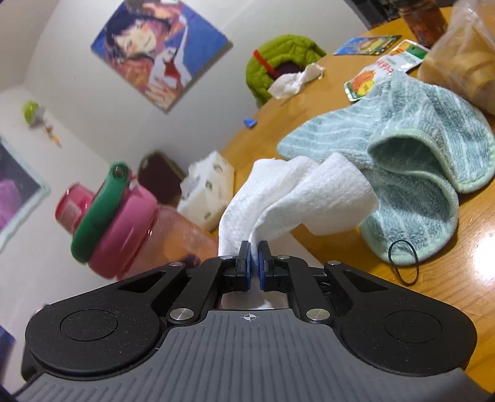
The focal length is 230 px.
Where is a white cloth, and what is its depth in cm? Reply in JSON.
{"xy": [290, 198], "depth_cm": 13.1}
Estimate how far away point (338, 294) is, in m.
0.07
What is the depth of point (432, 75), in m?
0.14
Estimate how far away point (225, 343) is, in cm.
4.7
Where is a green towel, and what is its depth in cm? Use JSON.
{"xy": [411, 173], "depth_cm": 12.0}
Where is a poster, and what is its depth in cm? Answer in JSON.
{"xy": [161, 49], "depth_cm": 128.2}
